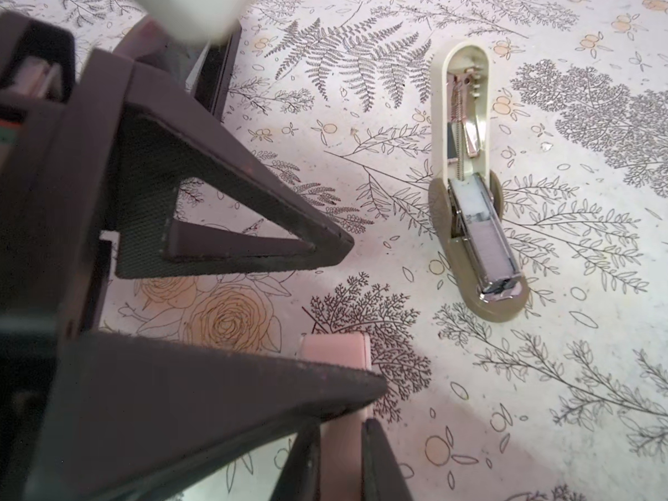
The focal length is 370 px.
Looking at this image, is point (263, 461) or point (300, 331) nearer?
point (263, 461)

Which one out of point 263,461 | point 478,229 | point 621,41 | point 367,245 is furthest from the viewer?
point 621,41

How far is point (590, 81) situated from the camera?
0.236m

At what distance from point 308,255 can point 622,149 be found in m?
0.195

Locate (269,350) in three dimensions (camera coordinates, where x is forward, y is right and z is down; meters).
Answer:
(0.164, -0.028, 0.040)

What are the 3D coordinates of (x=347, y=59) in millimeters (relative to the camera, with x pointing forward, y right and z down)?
(265, 10, -130)

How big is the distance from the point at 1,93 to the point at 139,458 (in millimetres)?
69

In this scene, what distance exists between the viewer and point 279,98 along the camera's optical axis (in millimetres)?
249

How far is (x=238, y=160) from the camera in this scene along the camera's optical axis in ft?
0.335

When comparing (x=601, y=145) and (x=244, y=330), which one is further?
(x=601, y=145)

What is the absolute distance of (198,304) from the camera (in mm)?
177

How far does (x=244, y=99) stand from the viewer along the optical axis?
0.250 m

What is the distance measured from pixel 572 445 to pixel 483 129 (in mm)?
121

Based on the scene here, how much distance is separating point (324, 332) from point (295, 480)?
0.092 meters

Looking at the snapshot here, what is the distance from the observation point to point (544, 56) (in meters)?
0.252

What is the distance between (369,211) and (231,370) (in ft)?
0.458

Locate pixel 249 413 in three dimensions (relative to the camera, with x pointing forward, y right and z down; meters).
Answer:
(0.068, -0.015, 0.027)

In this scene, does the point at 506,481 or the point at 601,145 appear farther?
the point at 601,145

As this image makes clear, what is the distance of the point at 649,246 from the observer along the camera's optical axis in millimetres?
175

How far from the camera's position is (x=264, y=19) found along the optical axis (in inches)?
11.80

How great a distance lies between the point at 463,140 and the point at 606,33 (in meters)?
0.199

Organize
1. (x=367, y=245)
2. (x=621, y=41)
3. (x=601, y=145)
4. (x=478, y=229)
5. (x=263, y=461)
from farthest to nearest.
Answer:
1. (x=621, y=41)
2. (x=601, y=145)
3. (x=367, y=245)
4. (x=478, y=229)
5. (x=263, y=461)

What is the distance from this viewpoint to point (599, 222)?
18.4 cm
